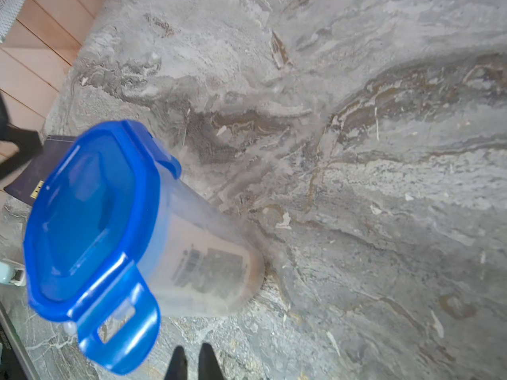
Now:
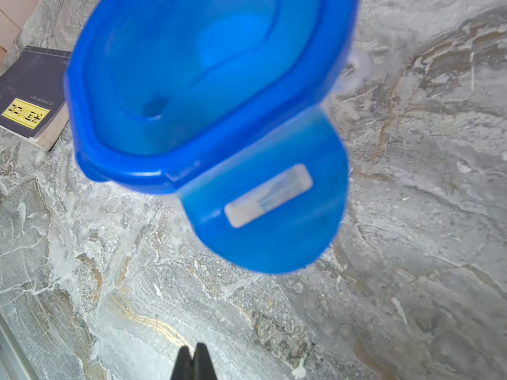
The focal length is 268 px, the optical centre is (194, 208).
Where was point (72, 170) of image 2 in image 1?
hidden
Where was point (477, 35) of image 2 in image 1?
[378, 92]
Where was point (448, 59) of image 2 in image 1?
[357, 116]
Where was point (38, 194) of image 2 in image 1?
hidden
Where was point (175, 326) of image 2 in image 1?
[162, 369]
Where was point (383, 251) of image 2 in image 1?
[317, 290]
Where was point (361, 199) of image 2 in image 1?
[298, 244]
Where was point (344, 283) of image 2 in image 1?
[289, 321]
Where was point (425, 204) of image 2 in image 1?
[347, 245]
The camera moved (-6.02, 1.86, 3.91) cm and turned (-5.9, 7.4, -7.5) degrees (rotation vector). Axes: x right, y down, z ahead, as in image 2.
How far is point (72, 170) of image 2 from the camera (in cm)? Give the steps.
In image 1: hidden, so can't triangulate
Depth: about 31.1 cm
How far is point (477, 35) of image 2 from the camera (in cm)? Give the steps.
In image 1: (378, 92)
Lens distortion: small, but non-square pixels can throw off triangulation
Depth: about 17.6 cm
